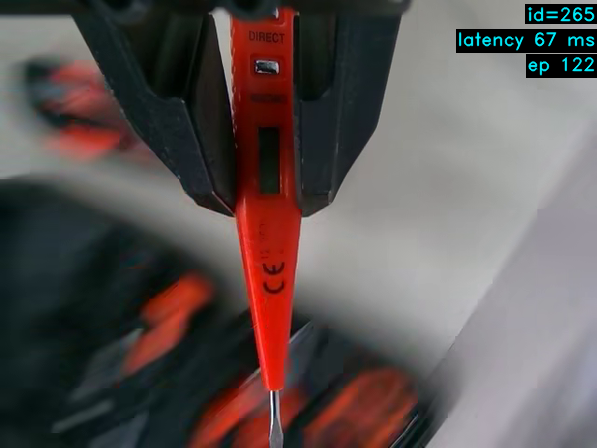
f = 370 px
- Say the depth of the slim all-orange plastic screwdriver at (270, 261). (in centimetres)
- 9.0 centimeters
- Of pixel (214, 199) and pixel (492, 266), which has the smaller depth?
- Pixel (214, 199)
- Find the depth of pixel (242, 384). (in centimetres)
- 20.4 centimeters
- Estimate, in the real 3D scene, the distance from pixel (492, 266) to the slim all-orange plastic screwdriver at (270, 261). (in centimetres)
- 16.1 centimeters
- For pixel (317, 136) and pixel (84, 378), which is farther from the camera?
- Pixel (84, 378)
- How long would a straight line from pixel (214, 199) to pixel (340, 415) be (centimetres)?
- 17.7 centimeters
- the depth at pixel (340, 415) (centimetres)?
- 21.0 centimeters
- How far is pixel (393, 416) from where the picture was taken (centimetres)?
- 21.0 centimeters
